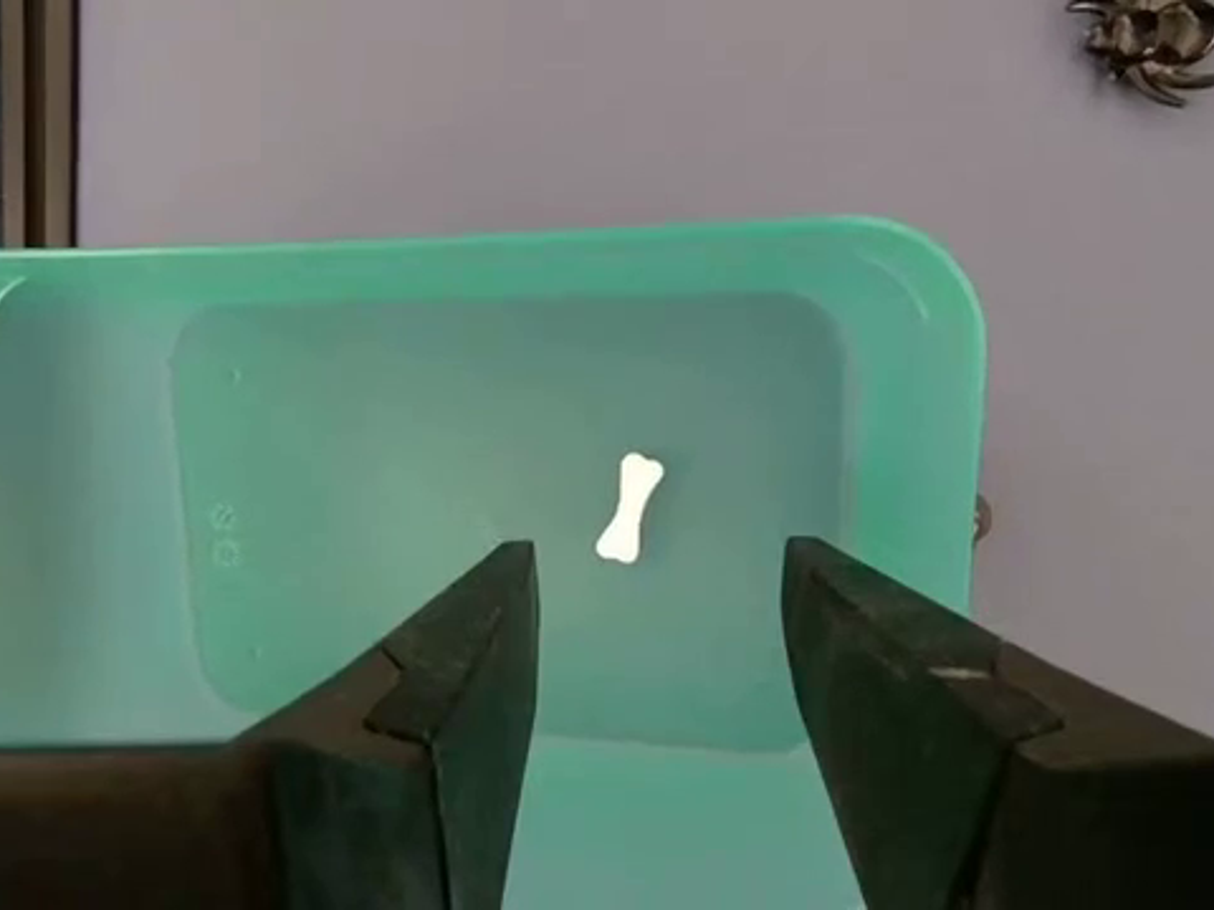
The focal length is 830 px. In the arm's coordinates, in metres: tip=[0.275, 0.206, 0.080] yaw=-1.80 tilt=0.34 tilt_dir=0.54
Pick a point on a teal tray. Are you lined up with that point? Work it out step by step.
Teal tray: at (77, 506)
Where the gripper would land: (712, 495)
Offset right in the image ≈ -0.154 m
Offset up in the image ≈ -0.005 m
Image right, in the arm's axes = (cos(yaw), sin(yaw)) = (cos(-1.80), sin(-1.80)) = (-0.227, -0.974)
Image up, in the arm's axes = (-sin(yaw), cos(yaw)) = (0.974, -0.227)
Move = offset right × image right + offset up × image up = -0.154 × (-0.227, -0.974) + (-0.005) × (0.974, -0.227) = (0.030, 0.151) m
New position = tip + move = (0.275, 0.206) + (0.030, 0.151) = (0.305, 0.357) m
Length of the move = √(0.030² + 0.151²) = 0.154 m
Lined up (within 0.02 m)? 0.154 ≥ 0.02, so no
